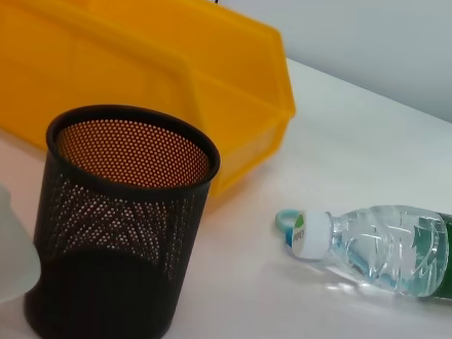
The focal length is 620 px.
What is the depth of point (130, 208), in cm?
28.4
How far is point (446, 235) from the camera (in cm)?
42.2
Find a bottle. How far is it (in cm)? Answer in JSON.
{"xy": [404, 250], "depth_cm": 41.3}
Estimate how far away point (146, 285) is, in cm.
31.2
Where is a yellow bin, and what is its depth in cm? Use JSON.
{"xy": [91, 31], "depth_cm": 40.9}
